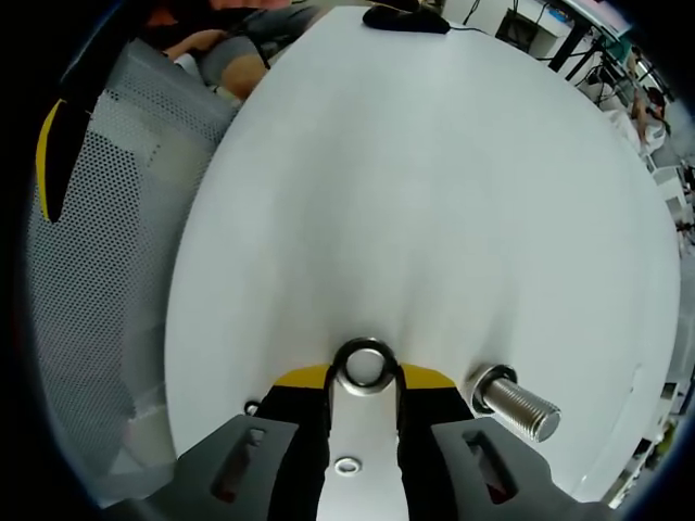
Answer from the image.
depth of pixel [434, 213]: 13.1 cm
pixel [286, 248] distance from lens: 13.2 cm
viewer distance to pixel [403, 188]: 13.4 cm
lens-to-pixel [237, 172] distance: 14.0 cm
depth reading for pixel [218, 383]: 12.3 cm
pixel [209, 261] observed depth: 13.3 cm
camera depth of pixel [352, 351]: 11.9 cm
